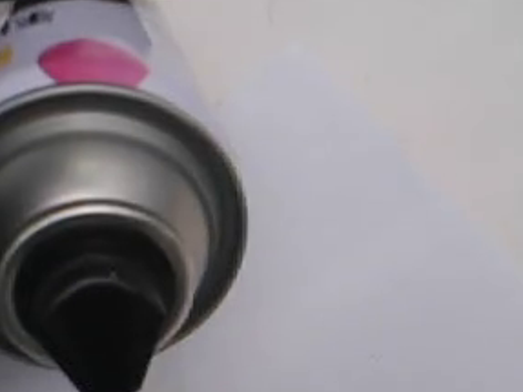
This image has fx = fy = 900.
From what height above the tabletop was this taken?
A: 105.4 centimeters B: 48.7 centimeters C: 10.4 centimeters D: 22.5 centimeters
D: 22.5 centimeters
